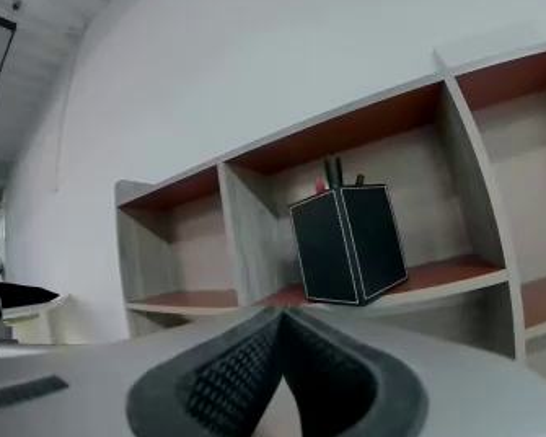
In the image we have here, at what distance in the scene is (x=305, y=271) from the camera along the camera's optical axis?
11.06 inches

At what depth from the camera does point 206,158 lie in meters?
0.526

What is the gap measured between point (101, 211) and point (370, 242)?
882 mm

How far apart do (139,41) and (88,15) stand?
1.167m

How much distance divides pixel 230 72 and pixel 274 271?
44.8 cm

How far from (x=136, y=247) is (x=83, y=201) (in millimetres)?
604

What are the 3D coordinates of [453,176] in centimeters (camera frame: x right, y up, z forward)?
(25.4, 5.3, 29.3)

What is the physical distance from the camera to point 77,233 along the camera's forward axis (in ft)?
2.914

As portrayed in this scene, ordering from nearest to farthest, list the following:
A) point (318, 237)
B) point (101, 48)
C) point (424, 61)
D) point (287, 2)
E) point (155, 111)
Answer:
point (318, 237), point (424, 61), point (287, 2), point (155, 111), point (101, 48)

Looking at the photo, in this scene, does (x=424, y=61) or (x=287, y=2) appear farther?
(x=287, y=2)

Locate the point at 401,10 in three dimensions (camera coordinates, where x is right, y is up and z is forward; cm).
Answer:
(23.5, 37.4, 32.1)

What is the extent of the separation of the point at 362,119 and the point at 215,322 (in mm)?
277

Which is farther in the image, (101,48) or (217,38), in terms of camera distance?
(101,48)

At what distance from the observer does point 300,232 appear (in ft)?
0.923

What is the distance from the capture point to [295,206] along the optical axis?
0.284 m

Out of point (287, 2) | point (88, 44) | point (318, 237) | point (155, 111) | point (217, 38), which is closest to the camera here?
point (318, 237)

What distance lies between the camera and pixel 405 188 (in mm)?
341

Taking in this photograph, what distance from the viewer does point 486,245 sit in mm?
223

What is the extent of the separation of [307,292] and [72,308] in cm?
118.0

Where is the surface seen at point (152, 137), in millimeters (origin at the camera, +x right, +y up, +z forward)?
(-346, 222, 637)

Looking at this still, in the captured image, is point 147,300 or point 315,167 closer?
point 315,167

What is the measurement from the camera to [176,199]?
0.499 m

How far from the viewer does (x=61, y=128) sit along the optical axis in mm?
1148
